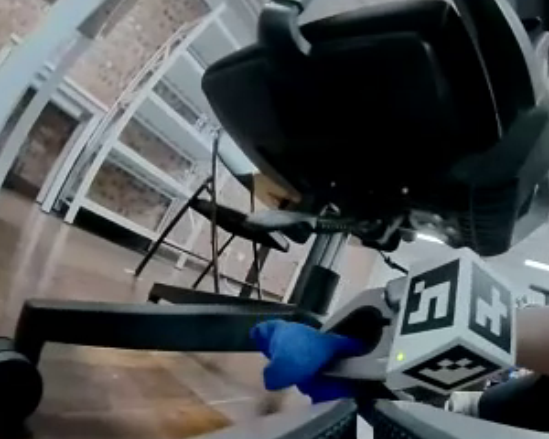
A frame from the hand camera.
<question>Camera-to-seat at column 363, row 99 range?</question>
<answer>About 29 cm.</answer>
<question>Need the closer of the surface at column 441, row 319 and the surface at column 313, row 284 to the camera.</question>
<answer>The surface at column 441, row 319.</answer>
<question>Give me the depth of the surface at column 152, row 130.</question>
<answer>About 263 cm.</answer>
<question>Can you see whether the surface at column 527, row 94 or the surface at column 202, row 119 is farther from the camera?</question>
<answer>The surface at column 202, row 119.</answer>
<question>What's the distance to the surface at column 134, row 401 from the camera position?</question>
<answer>About 28 cm.</answer>
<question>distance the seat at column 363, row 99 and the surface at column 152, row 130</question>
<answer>About 274 cm.</answer>
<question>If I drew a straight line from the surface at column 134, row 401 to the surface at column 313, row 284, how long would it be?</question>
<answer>About 28 cm.</answer>
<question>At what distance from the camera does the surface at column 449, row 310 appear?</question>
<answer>About 14 cm.</answer>
